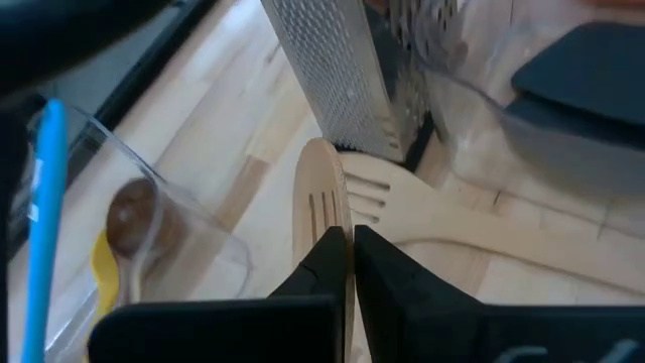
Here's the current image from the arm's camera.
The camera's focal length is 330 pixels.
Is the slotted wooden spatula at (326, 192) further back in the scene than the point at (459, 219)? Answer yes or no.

no

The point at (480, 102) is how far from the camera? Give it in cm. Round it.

24 centimetres

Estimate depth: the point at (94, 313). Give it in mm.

270 millimetres

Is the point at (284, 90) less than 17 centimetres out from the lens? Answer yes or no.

no

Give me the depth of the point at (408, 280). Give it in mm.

67 millimetres

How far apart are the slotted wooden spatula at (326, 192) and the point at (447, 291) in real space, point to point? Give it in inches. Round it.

3 inches

